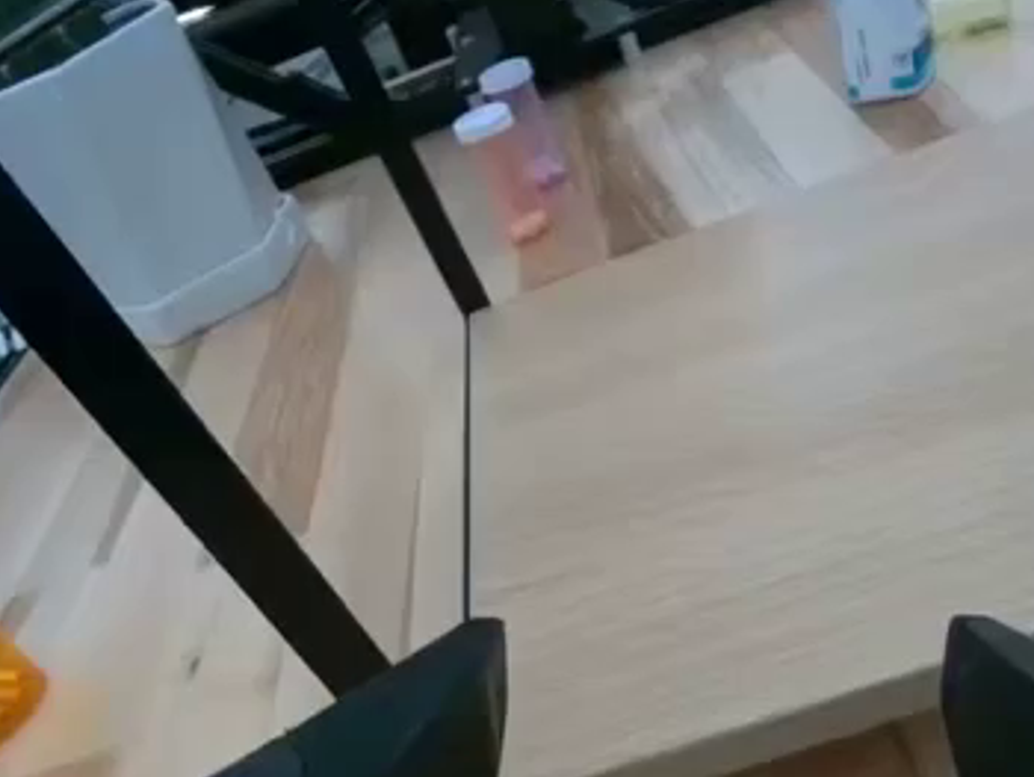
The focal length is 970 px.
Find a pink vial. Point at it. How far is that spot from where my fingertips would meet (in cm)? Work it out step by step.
Where the fingertips would meet: at (737, 657), depth ≈ 10.9 cm
Pink vial: at (488, 131), depth ≈ 44.2 cm
Ahead = object depth - fingertip depth = 44.2 - 10.9 = 33.3 cm
Right of the fingertips ≈ -8.2 cm
Down from the fingertips ≈ -18.5 cm
Straight-line distance = sqrt(ahead^2 + right^2 + down^2) = sqrt(33.3^2 + (-8.2)^2 + (-18.5)^2) = 39.0 cm
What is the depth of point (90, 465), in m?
0.447
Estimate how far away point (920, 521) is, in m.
0.196
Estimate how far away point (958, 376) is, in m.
0.227
